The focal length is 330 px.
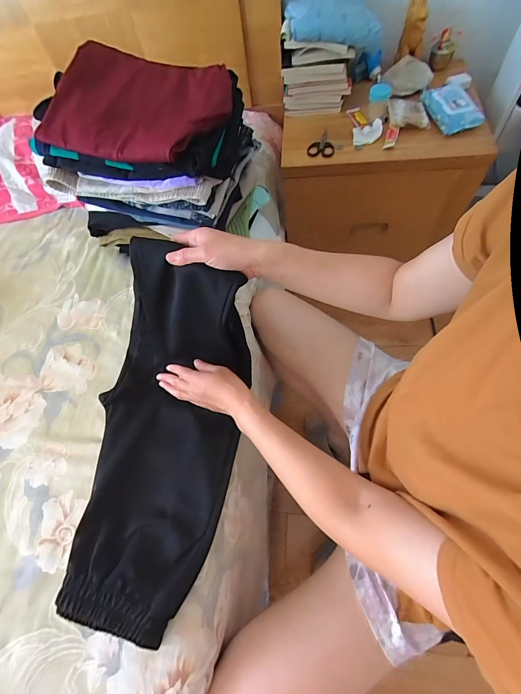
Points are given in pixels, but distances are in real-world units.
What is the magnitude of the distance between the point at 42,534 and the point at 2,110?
3.893ft

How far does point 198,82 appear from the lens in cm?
54.8

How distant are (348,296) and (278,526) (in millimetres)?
682

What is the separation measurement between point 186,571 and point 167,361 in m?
0.319

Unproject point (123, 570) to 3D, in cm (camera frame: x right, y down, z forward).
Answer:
(-19.0, 31.0, 45.8)

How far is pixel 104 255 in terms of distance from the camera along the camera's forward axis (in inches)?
30.17

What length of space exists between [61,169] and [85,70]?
0.535ft

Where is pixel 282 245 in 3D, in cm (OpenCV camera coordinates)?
(3.0, -13.8, 45.0)

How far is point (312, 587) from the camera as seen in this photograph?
1.651 ft

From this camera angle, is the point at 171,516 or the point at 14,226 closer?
the point at 171,516

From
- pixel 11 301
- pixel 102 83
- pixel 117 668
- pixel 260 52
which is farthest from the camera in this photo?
pixel 260 52

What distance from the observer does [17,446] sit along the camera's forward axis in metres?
0.591

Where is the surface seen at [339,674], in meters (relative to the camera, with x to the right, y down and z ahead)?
(0.104, 0.432, 0.436)

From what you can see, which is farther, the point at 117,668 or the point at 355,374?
the point at 355,374

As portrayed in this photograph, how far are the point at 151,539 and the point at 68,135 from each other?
24.48 inches

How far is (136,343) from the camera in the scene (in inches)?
23.42

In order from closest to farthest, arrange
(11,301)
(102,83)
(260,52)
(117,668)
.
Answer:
(117,668) → (102,83) → (11,301) → (260,52)

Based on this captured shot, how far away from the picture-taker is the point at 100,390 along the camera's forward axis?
615 mm

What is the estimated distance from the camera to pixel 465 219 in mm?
328

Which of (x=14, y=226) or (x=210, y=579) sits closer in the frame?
(x=210, y=579)

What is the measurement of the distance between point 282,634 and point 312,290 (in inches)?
19.09

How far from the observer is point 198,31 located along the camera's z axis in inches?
30.56

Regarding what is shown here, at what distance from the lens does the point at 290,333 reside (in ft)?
2.275
